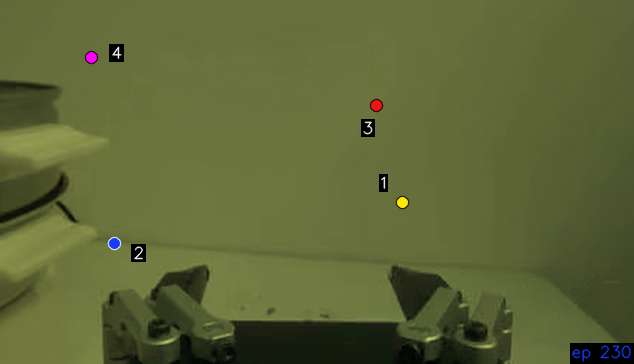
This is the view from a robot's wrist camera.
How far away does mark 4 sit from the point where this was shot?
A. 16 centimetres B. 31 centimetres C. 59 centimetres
C
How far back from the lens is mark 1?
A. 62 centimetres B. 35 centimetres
A
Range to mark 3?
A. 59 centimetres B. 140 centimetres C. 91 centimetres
A
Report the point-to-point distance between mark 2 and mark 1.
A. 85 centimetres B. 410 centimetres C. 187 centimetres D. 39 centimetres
D
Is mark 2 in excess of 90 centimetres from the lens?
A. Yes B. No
B
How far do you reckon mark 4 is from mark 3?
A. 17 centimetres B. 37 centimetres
B
